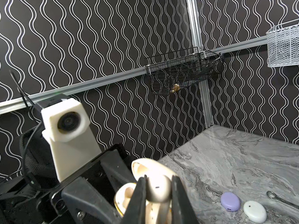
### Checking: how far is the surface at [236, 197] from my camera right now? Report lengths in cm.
41.3

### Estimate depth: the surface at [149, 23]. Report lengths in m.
0.651

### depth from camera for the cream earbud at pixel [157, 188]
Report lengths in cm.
8.6

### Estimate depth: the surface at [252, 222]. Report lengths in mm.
364

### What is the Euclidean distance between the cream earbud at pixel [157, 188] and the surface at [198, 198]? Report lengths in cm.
45.7

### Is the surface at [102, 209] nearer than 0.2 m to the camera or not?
yes

